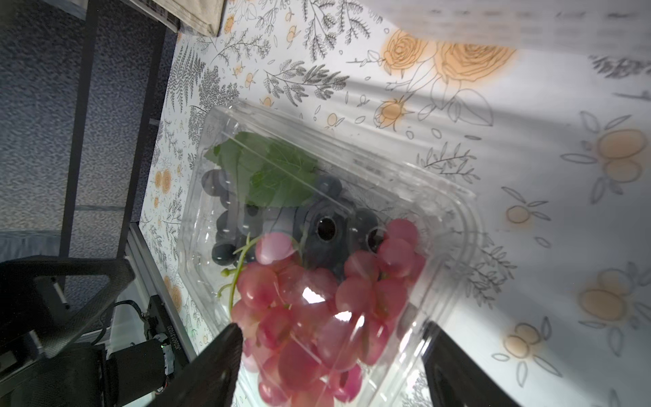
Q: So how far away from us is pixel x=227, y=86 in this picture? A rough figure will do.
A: 28 centimetres
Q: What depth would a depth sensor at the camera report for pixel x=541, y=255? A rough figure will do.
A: 10 centimetres
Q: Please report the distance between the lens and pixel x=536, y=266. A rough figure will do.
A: 11 centimetres
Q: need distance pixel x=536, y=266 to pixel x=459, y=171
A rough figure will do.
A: 5 centimetres
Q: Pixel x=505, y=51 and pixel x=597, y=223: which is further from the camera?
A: pixel x=505, y=51
